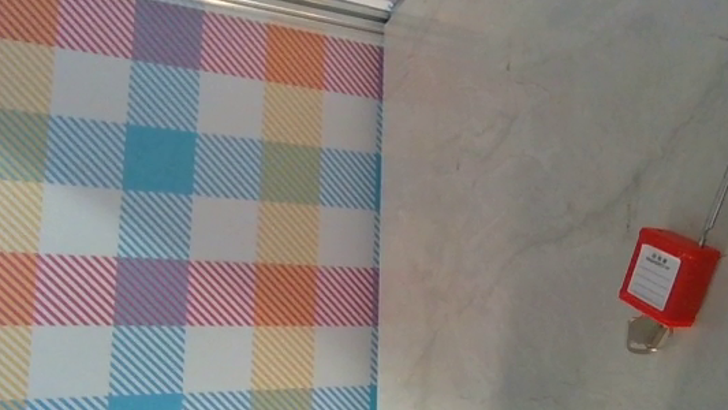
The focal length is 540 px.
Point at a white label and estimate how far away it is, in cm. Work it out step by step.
Position in the image: (656, 272)
Endpoints: (644, 301), (662, 252)
Size in the image = sqrt((662 - 644)^2 + (301 - 252)^2) = 52 px
Actual size ≈ 2.9 cm
Depth = focal length * actual size / size in the image = 540 * 2.9 / 52 = 30.1 cm
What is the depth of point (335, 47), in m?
0.81
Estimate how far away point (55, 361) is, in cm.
64.8
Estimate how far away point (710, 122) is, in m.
0.29
